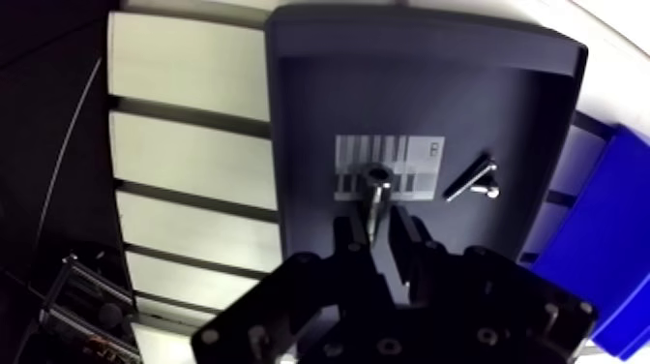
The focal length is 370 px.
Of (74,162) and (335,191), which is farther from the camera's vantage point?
(74,162)

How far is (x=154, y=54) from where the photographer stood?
147 mm

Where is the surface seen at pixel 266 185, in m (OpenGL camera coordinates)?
(-0.022, 0.000, -0.186)

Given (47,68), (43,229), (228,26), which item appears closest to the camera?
(228,26)

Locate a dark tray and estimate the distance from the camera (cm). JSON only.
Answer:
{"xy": [310, 106], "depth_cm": 15.3}

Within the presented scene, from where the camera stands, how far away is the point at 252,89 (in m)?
0.157

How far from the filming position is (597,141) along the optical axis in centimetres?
16.7

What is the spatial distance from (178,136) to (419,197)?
4.80 inches

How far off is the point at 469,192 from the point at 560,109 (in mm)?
65

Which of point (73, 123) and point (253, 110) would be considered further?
point (73, 123)

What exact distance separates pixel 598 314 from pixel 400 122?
0.112 metres

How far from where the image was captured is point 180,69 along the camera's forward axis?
151 millimetres

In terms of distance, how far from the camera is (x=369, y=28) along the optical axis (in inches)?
4.43

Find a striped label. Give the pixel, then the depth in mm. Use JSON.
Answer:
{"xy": [411, 155], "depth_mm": 166}

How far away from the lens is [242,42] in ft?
0.475

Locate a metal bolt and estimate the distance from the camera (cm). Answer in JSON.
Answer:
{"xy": [375, 192], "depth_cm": 16.1}

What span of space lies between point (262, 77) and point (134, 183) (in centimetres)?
9.7

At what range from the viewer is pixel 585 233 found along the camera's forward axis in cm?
17.5

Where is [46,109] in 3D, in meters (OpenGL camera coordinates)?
(-1.018, 0.293, -1.145)

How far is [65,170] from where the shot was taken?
1.321 meters
